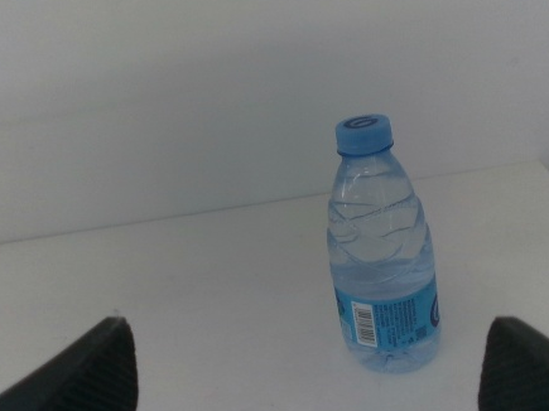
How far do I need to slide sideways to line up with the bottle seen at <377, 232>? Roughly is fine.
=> Around 5cm right.
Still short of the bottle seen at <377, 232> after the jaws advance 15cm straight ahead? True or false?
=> True.
